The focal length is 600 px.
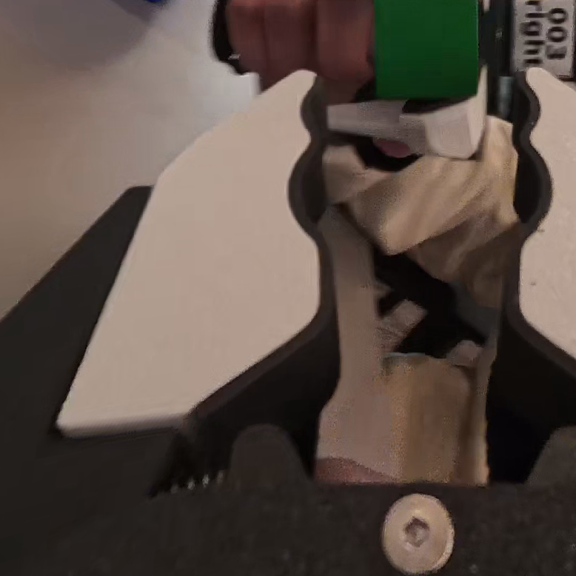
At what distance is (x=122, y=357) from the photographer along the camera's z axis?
78mm

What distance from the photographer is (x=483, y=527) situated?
0.178 ft

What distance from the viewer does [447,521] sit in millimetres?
56

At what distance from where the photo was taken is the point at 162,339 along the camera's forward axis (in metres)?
0.078

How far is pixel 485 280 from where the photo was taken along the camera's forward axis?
50.7cm

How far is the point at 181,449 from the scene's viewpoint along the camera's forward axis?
0.072 meters

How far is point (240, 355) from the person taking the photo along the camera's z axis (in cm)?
7.5

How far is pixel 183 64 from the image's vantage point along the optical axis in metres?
0.424
